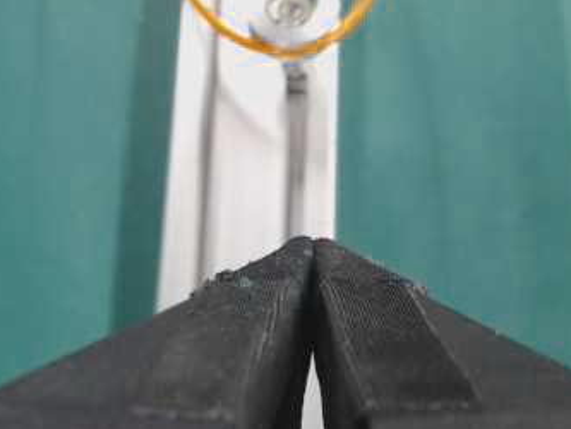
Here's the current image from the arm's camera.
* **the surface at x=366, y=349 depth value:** 82 millimeters
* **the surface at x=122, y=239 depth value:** 397 millimeters
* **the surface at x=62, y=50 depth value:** 432 millimeters
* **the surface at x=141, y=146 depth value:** 414 millimeters
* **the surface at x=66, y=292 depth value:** 389 millimeters
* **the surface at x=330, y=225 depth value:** 384 millimeters
